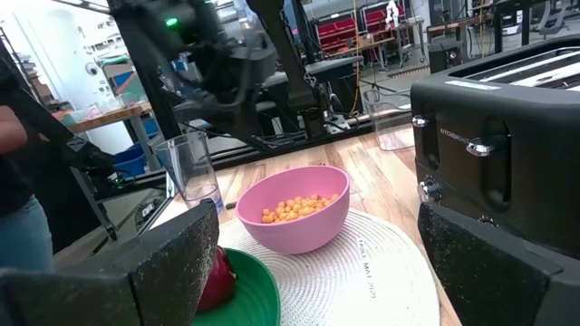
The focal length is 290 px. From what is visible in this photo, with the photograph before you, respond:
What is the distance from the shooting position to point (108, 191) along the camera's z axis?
888mm

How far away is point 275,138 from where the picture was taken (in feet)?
2.90

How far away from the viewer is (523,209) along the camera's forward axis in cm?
23.6

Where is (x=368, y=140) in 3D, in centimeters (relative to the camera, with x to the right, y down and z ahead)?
(19.1, -5.9, 72.2)

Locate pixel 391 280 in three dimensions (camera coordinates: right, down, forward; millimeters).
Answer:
(104, 119, 302)

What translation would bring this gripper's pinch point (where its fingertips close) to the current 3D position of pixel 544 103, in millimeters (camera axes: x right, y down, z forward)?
(167, -61, 95)

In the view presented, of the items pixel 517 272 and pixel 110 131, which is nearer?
pixel 517 272

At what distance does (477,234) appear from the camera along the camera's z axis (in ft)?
0.26

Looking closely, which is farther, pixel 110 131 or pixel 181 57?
pixel 110 131

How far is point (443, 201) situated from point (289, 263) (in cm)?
20.9

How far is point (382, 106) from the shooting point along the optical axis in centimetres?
60.9

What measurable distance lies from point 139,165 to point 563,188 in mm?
2836

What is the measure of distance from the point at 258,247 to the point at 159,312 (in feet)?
1.18

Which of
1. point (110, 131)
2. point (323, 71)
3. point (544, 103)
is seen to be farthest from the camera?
point (110, 131)

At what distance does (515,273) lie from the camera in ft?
0.23

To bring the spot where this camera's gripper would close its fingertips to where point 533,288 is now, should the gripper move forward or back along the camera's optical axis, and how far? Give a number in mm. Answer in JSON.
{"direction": "back", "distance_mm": 45}

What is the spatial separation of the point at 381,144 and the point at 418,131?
0.874 feet

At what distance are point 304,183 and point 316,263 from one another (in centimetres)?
15.3

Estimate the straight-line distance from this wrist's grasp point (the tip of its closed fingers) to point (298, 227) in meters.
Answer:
0.23

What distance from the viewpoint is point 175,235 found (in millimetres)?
78

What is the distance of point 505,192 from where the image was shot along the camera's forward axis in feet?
0.84

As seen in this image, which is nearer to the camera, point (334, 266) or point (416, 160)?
point (334, 266)

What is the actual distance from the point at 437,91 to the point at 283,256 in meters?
0.27

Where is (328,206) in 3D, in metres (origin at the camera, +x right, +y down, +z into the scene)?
(0.043, 0.048, 0.337)

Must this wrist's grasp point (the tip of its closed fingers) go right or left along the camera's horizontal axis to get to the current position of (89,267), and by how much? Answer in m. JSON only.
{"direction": "left", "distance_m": 0.052}

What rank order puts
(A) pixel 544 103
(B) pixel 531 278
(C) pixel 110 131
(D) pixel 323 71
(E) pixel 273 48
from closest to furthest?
(B) pixel 531 278
(A) pixel 544 103
(E) pixel 273 48
(D) pixel 323 71
(C) pixel 110 131

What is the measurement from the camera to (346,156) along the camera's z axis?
0.67 meters
